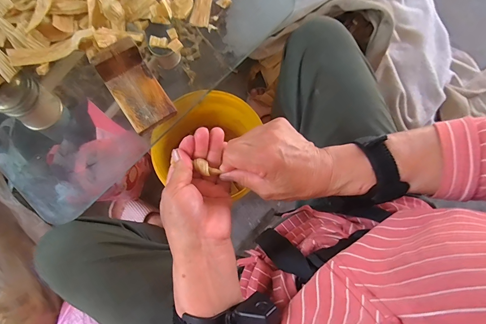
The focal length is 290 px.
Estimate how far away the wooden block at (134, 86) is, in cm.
37.7
